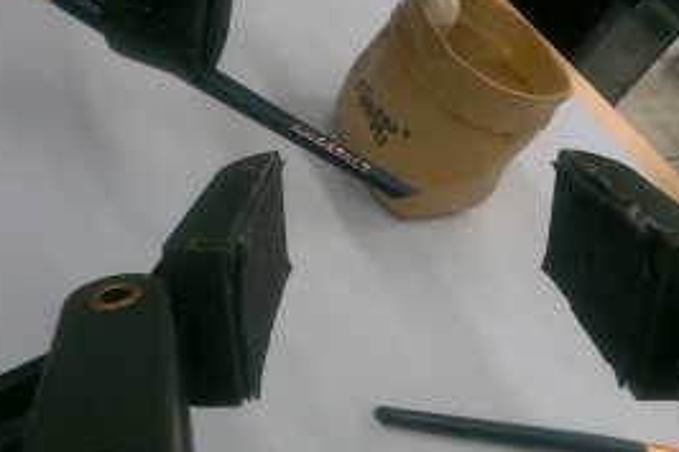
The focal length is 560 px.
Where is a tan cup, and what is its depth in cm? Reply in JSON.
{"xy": [453, 116], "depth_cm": 20.4}
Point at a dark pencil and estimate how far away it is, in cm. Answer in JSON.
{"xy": [261, 116], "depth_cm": 15.2}
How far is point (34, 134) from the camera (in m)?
0.191
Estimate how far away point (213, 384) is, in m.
0.076
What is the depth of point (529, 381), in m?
0.215
